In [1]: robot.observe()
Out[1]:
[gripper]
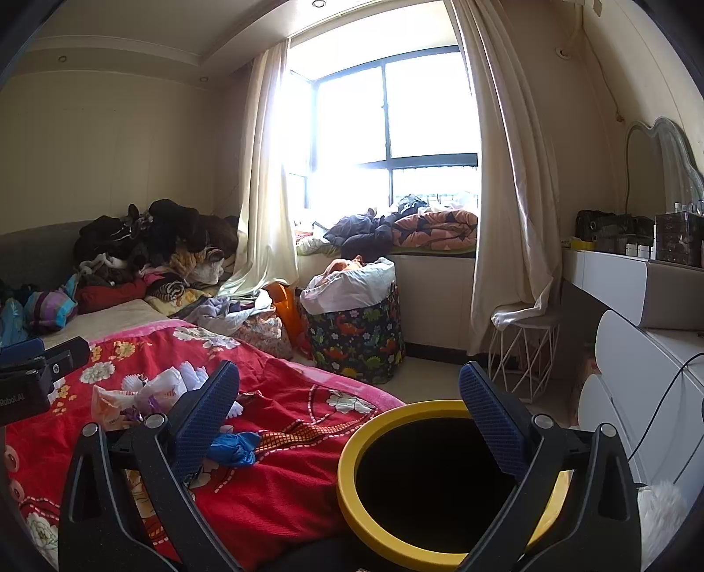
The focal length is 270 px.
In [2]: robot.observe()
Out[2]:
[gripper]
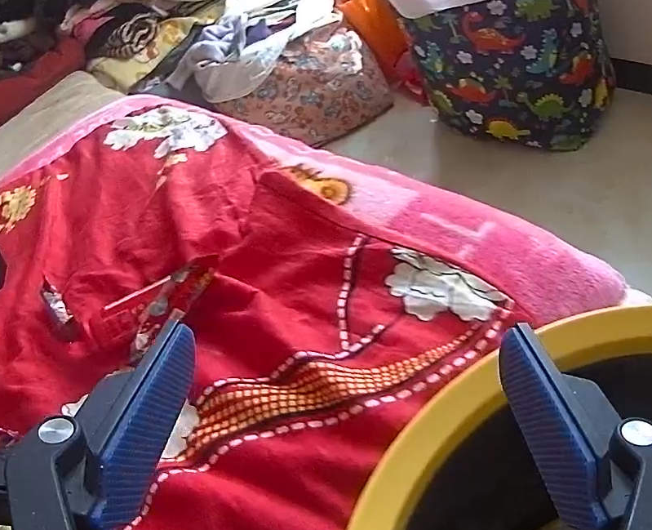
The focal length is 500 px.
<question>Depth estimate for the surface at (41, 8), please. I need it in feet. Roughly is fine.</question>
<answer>4 feet</answer>
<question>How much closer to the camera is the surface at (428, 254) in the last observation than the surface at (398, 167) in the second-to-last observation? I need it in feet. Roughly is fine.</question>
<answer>6 feet</answer>
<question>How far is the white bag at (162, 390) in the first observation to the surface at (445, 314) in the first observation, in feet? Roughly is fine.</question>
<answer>5 feet</answer>
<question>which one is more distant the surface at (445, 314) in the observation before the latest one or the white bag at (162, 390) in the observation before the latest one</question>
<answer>the surface at (445, 314) in the observation before the latest one</answer>
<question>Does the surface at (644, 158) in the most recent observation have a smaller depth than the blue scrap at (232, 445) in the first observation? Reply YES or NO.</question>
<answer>NO</answer>
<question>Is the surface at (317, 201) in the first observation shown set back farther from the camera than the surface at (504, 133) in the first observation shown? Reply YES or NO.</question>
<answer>YES</answer>
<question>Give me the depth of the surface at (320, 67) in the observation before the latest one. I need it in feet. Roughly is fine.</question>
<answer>7 feet</answer>
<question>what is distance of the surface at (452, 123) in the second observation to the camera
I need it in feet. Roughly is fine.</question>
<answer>4 feet</answer>
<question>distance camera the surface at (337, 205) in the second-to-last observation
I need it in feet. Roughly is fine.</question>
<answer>8 feet</answer>
